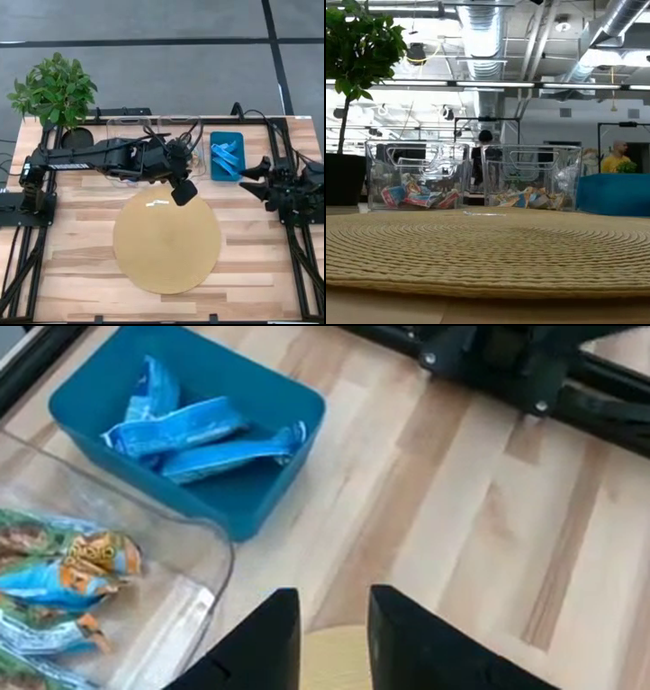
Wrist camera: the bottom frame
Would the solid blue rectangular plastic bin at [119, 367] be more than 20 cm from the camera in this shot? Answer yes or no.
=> Yes.
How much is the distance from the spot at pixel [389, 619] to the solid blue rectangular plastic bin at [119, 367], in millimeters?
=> About 438 mm.
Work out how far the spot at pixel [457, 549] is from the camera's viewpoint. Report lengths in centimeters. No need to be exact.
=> About 46 cm.
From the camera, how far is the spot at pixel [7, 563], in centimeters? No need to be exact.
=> About 39 cm.
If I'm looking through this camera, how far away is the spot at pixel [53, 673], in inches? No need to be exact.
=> About 14 in.
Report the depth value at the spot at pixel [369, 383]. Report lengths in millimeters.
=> About 527 mm.
